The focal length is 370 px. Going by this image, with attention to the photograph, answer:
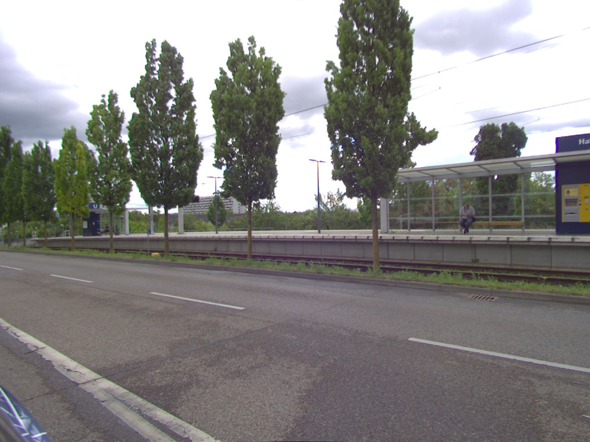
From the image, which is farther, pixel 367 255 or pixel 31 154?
pixel 31 154

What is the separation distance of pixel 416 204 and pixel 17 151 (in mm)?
33735

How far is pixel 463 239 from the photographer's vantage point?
44.1 feet

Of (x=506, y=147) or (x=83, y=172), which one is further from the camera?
(x=506, y=147)

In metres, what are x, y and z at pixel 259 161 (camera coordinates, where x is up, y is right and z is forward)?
(2.01, -1.22, 12.75)

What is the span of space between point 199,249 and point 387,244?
1376 cm

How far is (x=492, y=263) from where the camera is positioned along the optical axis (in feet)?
43.6

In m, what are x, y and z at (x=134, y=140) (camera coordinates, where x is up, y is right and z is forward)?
(3.55, -7.20, 16.67)

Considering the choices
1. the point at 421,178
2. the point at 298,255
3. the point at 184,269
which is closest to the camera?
the point at 184,269

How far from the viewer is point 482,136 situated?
36.0 meters

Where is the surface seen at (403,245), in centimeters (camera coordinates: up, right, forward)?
(-100, 466, 1563)

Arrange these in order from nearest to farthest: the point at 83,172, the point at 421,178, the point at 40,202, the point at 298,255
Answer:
1. the point at 421,178
2. the point at 298,255
3. the point at 83,172
4. the point at 40,202

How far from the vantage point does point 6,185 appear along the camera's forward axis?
30885 mm

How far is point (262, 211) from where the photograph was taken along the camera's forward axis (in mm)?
42660

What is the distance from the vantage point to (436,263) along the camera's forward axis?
1339cm

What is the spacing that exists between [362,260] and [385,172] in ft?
21.4

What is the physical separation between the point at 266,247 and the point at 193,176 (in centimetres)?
578

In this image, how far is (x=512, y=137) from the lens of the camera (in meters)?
35.2

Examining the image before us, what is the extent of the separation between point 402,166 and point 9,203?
111 ft

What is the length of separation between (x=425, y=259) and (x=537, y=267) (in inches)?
156

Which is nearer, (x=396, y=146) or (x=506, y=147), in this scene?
(x=396, y=146)

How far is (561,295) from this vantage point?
655 centimetres

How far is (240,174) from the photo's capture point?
42.1 feet
